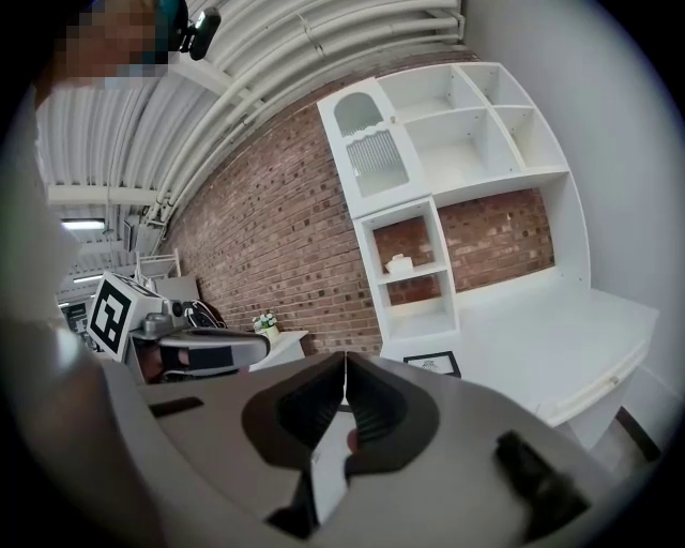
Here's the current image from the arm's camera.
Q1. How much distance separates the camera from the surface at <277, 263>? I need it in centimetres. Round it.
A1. 114

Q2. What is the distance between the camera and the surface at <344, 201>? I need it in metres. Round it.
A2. 0.92

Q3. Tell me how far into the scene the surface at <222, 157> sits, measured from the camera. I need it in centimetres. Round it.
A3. 129

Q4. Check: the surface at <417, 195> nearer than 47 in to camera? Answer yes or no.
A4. yes

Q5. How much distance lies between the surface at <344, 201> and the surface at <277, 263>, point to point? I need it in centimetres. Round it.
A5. 65

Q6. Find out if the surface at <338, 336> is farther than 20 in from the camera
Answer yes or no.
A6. yes

